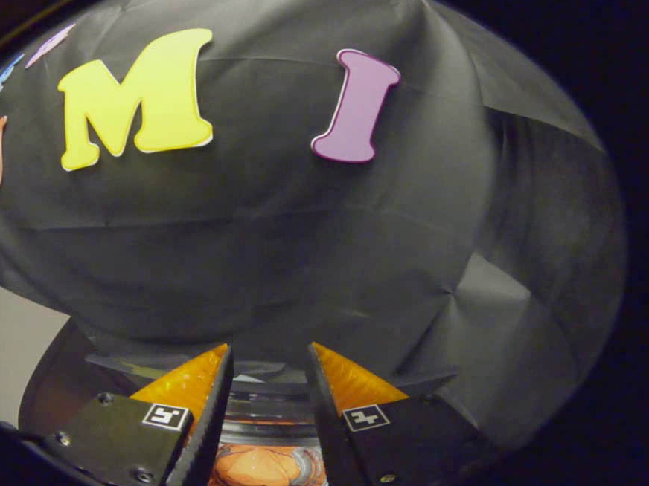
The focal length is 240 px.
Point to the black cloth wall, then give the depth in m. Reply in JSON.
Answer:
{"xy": [254, 236], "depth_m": 0.442}

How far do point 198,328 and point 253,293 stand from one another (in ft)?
0.74

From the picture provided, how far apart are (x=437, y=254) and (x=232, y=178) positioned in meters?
0.46

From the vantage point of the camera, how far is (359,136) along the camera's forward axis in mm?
371

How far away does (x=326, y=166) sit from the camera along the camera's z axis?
0.40m

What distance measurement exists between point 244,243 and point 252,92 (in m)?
0.32

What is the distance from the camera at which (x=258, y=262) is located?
477 mm

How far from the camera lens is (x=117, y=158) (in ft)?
0.90

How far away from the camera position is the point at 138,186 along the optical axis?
31.9cm

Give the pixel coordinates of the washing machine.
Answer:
(262, 470)

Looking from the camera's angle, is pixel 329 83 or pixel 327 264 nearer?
pixel 329 83

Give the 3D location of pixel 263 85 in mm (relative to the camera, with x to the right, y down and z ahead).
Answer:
(-76, -282, 284)

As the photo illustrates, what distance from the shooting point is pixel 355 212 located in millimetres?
461

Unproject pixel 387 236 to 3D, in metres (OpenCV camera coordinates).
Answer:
(0.134, -0.016, 0.496)

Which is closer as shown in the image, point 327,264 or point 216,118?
point 216,118

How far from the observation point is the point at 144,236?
1.236 feet

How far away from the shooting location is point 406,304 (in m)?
0.57

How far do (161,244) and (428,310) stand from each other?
66.6cm
